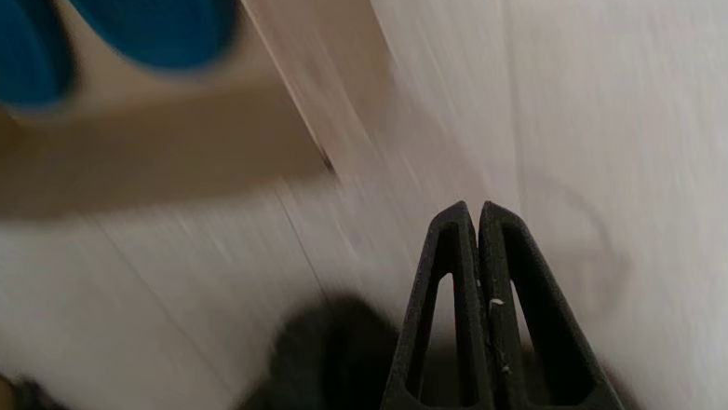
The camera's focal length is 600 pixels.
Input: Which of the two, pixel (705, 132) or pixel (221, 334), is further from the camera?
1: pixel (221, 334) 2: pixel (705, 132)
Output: 1
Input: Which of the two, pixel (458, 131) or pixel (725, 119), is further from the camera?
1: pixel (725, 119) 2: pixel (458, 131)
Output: 2
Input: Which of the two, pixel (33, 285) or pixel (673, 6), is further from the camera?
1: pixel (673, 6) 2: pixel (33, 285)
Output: 2
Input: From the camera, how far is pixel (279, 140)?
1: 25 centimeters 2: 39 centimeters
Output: 2
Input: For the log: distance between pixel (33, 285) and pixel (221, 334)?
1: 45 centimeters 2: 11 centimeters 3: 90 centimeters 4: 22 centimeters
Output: 4
